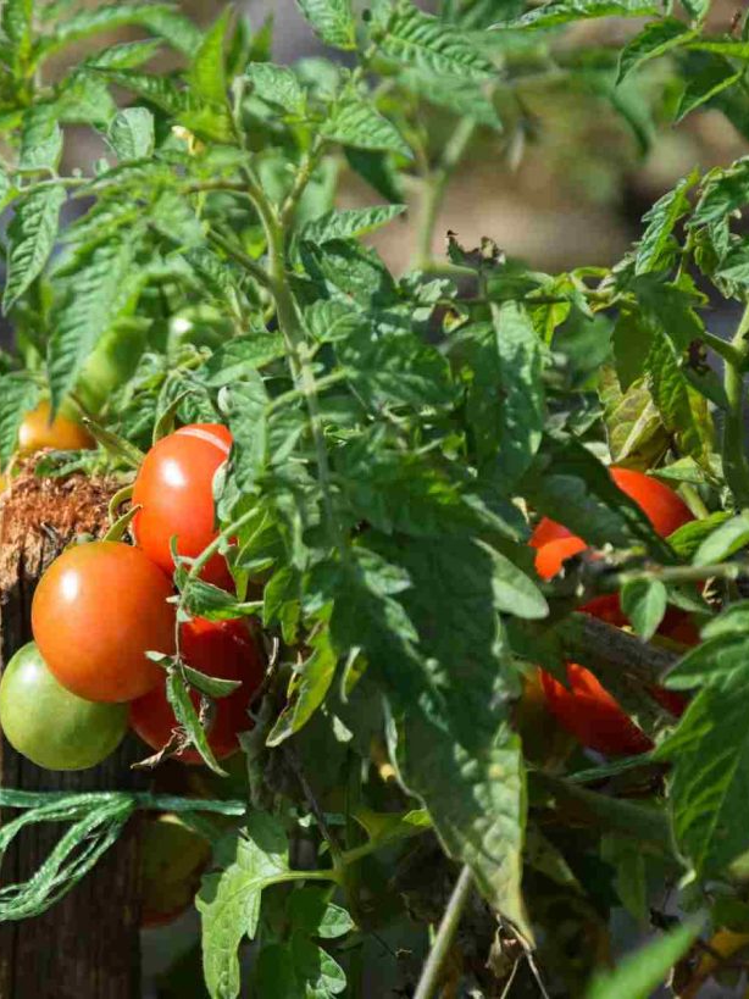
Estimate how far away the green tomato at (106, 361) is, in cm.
152.3
